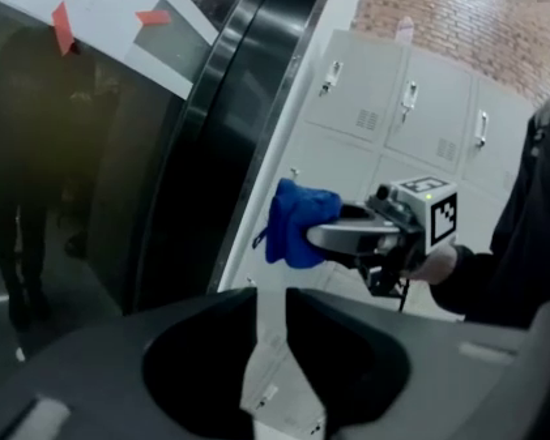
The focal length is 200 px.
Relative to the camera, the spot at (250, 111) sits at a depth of 51 cm.
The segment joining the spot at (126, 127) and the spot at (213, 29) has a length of 37 cm.
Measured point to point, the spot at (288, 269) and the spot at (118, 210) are 55 cm apart.
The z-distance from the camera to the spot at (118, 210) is 42 cm.
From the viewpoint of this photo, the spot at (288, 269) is 69 cm away.
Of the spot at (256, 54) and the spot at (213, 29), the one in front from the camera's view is the spot at (213, 29).
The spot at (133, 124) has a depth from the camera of 37 cm.
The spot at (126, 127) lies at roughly 35 cm from the camera.
